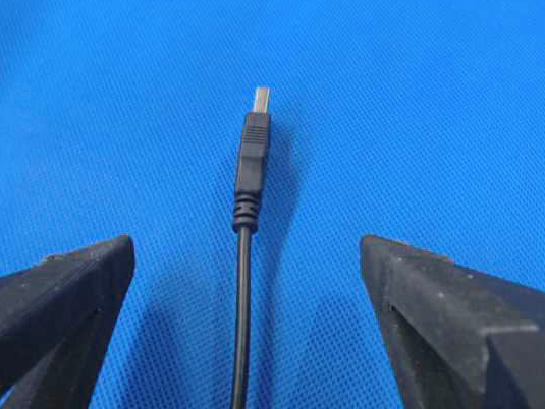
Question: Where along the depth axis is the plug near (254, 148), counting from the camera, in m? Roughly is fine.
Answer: ~0.18 meters

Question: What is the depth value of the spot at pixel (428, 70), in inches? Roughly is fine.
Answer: ~9 inches

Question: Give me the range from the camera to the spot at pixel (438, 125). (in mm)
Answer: ~205 millimeters

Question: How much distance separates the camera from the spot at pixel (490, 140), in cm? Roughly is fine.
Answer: ~20 centimeters

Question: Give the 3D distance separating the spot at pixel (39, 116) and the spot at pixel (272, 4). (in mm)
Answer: ~87 millimeters

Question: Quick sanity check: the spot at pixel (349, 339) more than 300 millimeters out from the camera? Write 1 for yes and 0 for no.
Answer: 0

